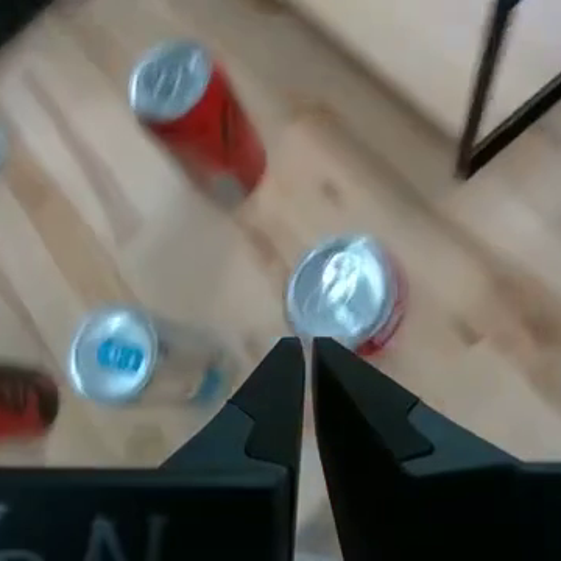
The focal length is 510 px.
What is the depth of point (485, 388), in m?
0.333
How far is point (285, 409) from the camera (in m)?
0.073
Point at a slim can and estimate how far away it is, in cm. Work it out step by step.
Position in the image: (147, 359)
Endpoints: (152, 402), (153, 314)
Size in pixels = sqrt((153 - 152)^2 + (402 - 314)^2) = 88 px
True size: about 4.7 cm
Distance = focal length * true size / size in pixels = 510 * 4.7 / 88 = 27.2 cm
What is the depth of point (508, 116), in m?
0.329
